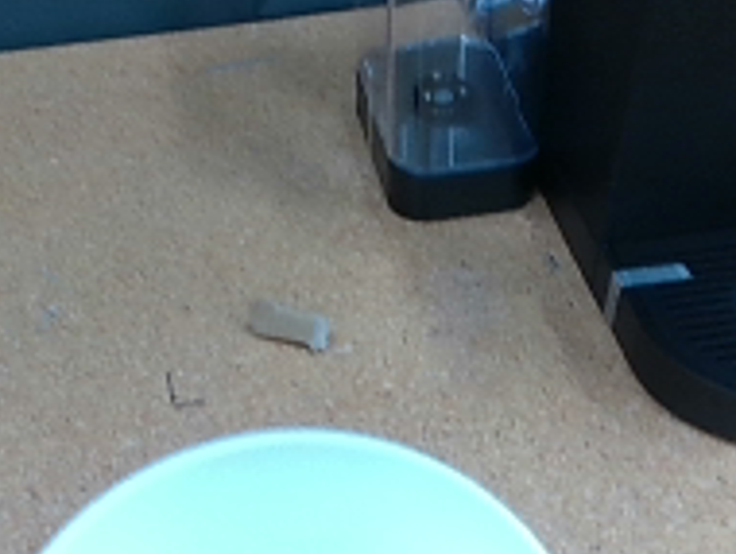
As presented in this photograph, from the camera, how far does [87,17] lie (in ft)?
2.386

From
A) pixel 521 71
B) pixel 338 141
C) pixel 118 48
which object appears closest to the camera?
pixel 521 71

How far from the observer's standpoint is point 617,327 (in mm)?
534

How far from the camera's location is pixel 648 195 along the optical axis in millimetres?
527

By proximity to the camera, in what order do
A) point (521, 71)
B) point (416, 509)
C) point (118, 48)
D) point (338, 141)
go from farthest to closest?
1. point (118, 48)
2. point (338, 141)
3. point (521, 71)
4. point (416, 509)

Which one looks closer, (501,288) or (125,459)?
(125,459)

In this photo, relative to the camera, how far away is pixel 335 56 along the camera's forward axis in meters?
0.712

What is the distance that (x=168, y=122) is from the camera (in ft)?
2.176

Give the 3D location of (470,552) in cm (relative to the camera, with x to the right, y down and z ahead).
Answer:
(1.4, 3.8, 16.3)

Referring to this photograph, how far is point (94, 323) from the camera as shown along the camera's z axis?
1.790ft

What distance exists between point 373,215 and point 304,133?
80mm

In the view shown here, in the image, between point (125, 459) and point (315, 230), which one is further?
point (315, 230)

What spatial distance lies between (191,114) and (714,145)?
29.4 cm

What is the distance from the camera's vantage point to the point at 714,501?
0.474m

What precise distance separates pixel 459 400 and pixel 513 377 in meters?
0.028

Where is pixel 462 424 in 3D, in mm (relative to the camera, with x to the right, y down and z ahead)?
(40, 62, 502)

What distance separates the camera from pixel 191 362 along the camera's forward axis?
528 millimetres

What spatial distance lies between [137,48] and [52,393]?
280mm

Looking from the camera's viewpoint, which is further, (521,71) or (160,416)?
(521,71)

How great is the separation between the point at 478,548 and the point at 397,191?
0.441 m

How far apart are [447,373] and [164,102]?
25.9 cm

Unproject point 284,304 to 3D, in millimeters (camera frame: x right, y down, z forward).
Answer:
(-39, 13, 556)

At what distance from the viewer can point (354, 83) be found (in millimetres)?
691
